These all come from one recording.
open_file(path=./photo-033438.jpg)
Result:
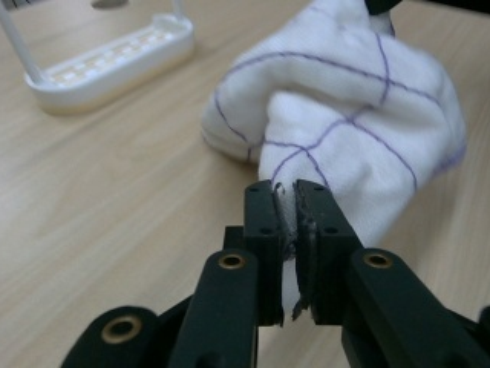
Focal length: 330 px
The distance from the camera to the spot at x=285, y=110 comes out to 13.3 cm.
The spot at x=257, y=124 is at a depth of 17.3 cm.
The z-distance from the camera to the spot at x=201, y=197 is 22.0 cm.
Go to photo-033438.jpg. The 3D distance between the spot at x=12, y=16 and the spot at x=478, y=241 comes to 54.9 cm.
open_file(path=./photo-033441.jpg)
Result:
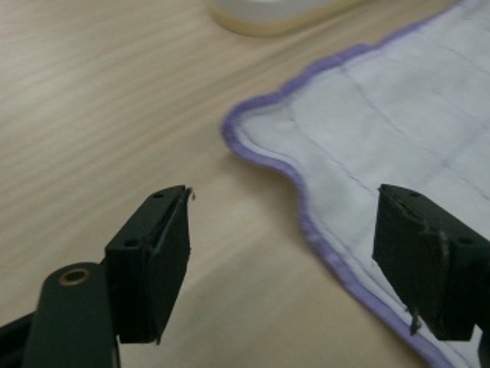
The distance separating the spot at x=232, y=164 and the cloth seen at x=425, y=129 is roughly 11.1 cm.
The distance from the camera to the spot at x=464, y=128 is 18.4 cm.
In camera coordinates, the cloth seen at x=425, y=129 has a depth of 18.2 cm.
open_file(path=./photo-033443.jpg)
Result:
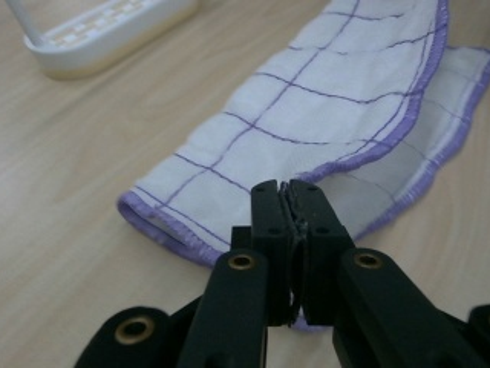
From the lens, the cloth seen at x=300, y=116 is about 21.8 cm away.
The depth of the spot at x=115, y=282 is 16.4 cm.
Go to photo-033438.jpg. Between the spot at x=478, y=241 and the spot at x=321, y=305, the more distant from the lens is the spot at x=478, y=241.
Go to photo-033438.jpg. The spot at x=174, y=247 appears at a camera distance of 19.5 cm.
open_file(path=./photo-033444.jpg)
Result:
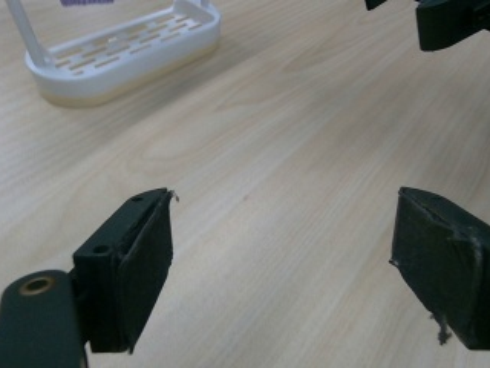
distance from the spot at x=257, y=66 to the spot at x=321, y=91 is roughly 6.2 cm
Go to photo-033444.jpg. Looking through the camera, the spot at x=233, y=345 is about 15.7 cm away.
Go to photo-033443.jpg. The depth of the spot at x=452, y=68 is 23.6 cm.
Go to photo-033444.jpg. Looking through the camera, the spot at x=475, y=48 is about 36.5 cm away.
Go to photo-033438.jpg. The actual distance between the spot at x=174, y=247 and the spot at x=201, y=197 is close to 4.0 cm.
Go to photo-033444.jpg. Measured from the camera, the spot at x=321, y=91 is 28.7 cm away.
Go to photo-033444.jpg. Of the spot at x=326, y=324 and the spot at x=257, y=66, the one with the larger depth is the spot at x=257, y=66.
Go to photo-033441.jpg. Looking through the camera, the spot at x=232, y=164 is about 16.6 cm away.
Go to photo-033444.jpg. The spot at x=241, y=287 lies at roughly 17.5 cm from the camera.
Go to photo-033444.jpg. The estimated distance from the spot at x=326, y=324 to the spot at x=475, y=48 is 37.3 cm.
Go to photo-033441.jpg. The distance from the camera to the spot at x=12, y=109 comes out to 17.8 cm.
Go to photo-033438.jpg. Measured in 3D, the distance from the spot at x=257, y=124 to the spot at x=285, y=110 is 4.1 cm.
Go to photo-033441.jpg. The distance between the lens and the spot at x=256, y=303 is 13.3 cm.
